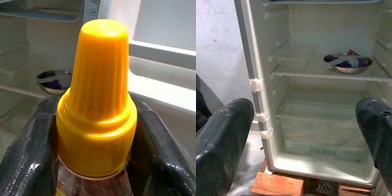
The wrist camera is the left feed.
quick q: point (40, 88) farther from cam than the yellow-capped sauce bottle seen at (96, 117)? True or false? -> true
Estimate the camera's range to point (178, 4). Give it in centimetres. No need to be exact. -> 20
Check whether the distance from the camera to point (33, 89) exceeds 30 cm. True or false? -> true
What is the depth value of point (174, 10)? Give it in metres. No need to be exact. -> 0.20
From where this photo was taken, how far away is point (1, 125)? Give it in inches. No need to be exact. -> 27
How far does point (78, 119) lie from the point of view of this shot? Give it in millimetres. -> 61
